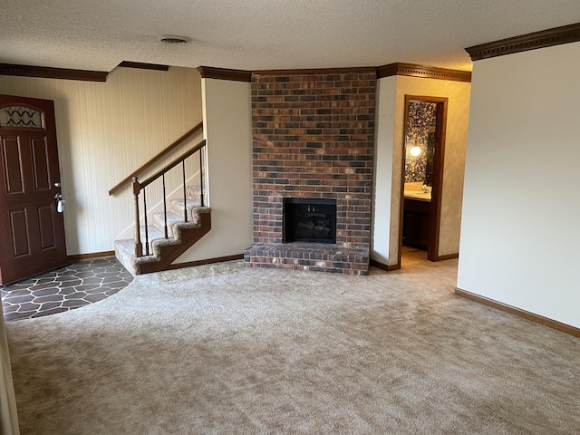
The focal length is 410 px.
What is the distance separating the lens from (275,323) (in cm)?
346

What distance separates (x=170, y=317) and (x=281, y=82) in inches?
122

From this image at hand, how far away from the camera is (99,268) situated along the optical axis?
503 centimetres

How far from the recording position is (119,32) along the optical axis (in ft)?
11.1

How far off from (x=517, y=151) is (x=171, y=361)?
3.27m

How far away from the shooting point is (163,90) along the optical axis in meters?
5.69

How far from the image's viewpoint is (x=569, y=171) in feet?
10.6

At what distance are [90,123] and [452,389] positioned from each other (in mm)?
4992

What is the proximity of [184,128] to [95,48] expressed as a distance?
2.03 m

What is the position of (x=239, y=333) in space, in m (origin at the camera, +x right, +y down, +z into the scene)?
(-0.40, 0.92, 3.28)

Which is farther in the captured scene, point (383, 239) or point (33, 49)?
point (383, 239)

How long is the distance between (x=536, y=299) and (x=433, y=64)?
2751 millimetres

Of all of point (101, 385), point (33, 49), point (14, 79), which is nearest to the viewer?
point (101, 385)

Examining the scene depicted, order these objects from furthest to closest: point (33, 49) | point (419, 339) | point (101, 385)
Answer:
point (33, 49)
point (419, 339)
point (101, 385)

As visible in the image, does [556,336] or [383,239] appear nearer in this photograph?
[556,336]

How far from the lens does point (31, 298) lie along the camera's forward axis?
405cm

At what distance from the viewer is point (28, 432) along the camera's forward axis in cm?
216

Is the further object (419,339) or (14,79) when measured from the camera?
(14,79)

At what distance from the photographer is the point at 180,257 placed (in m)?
5.07

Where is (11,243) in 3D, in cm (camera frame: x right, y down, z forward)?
(-300, 28, 446)

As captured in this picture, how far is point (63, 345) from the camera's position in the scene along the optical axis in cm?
307

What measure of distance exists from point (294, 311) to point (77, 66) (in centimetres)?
380

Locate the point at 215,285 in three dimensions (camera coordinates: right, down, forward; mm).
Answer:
(-794, 727, 4398)
